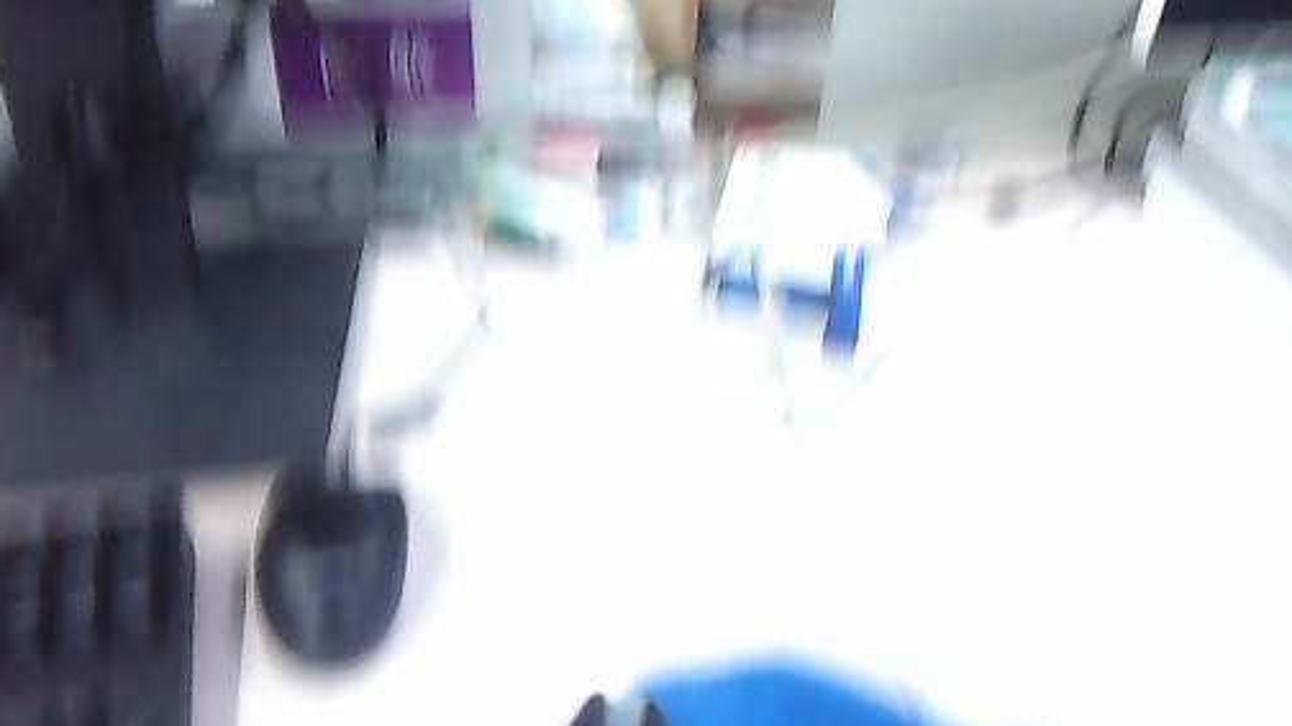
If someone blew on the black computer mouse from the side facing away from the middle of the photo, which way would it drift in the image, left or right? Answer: right
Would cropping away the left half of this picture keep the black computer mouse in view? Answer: no
